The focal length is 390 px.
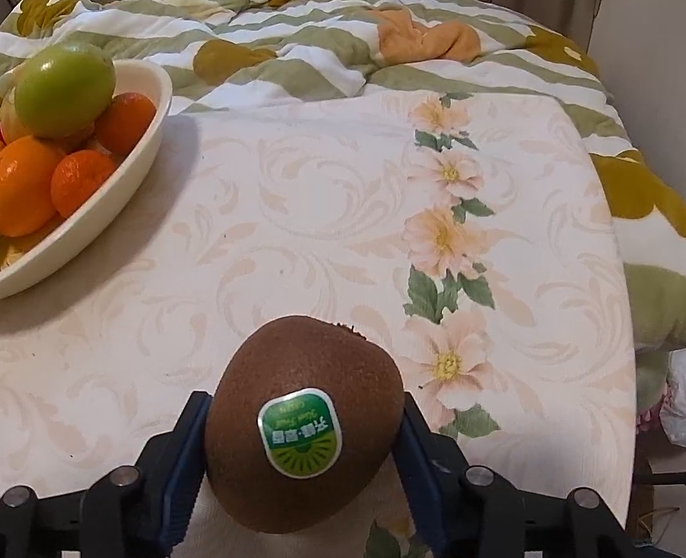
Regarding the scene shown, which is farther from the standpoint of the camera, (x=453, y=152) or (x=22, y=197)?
(x=453, y=152)

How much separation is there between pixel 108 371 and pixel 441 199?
166 millimetres

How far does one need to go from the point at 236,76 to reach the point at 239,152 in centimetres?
37.5

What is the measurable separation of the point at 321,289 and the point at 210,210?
0.069 meters

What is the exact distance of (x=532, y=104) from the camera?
21.1 centimetres

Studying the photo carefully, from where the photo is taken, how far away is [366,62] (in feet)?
1.862

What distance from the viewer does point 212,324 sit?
0.143 metres

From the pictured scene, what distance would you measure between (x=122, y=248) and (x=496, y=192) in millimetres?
186

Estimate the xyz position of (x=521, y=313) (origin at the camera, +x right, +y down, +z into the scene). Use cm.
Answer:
(7.3, 1.3, 14.5)

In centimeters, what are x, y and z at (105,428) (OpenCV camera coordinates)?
(-9.1, 5.7, 11.9)

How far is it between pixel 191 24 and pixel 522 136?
77.0cm

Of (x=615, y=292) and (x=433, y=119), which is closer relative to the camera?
(x=615, y=292)

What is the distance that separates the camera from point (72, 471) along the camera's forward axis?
0.108 metres

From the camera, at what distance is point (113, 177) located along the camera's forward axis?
140 mm

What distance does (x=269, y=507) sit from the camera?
0.268 ft

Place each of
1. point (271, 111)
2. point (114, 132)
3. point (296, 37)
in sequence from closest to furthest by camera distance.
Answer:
point (114, 132), point (271, 111), point (296, 37)

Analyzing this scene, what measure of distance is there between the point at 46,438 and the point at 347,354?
5.23 inches

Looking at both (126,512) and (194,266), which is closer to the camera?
(126,512)

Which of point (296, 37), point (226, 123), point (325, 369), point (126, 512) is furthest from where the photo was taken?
point (296, 37)

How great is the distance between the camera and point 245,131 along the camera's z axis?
206mm

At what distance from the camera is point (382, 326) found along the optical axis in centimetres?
14.4

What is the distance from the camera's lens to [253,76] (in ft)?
1.492

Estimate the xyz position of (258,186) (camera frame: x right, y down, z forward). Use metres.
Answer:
(-0.040, -0.046, 0.182)
